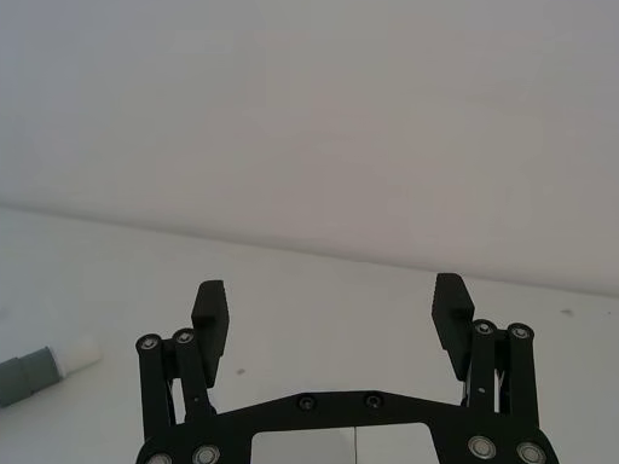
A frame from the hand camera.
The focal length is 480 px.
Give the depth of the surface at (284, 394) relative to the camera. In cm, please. 29.9
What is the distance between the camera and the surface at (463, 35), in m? 0.338
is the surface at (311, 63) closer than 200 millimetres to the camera Nope.
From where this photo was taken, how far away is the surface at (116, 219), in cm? 48.5
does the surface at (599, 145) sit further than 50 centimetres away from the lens Nope.
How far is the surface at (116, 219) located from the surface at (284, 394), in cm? 28.4
